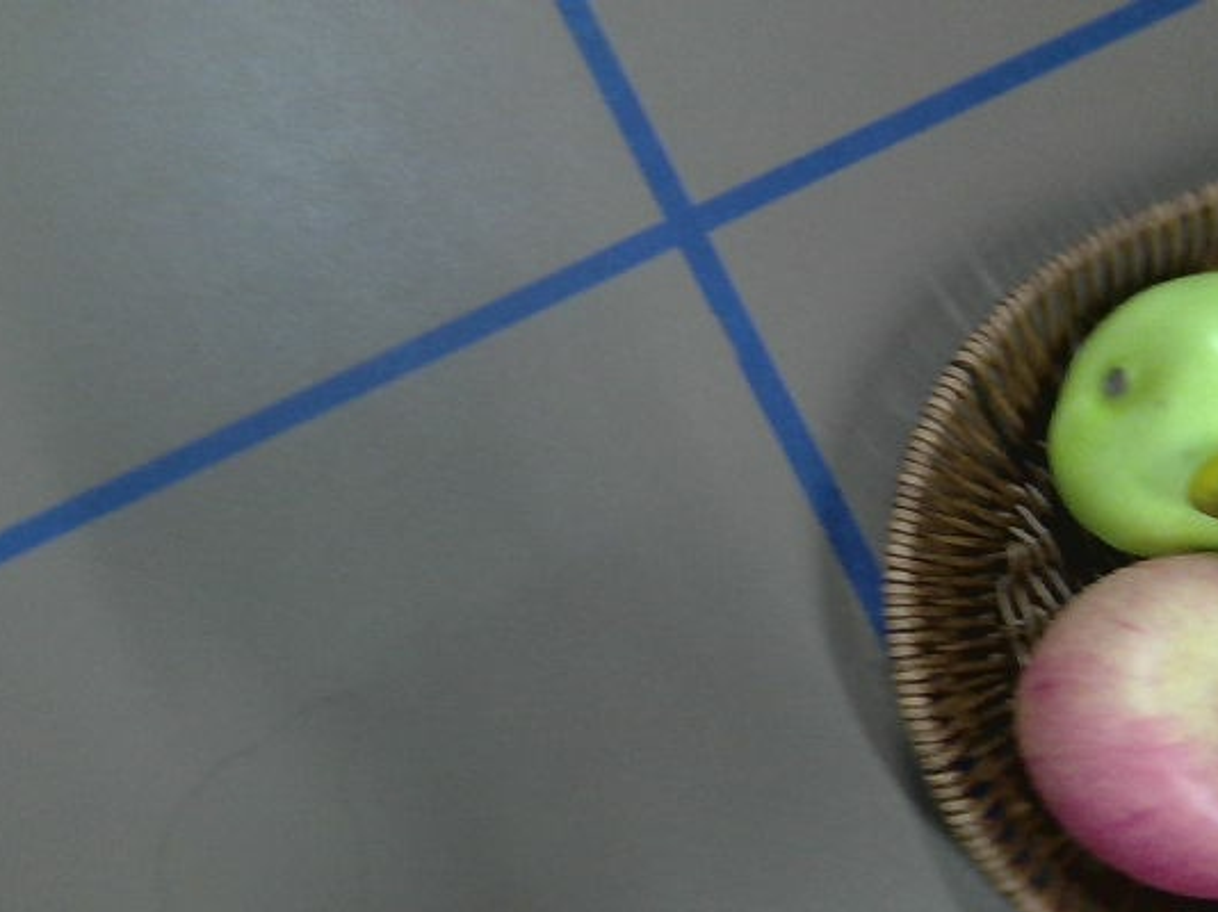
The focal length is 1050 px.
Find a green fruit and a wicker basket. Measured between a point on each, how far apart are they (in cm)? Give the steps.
Green fruit: pixel (1157, 416), depth ≈ 25.4 cm
Wicker basket: pixel (984, 548), depth ≈ 28.2 cm
Difference across the image ≈ 4.4 cm
Depth difference = 28.2 - 25.4 = 2.8 cm
Total distance = √(difference across the image² + depth difference²) = √(4.4² + 2.8²) = 5.2 cm
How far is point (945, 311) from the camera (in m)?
0.32
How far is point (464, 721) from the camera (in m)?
0.31
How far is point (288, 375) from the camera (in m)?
0.32
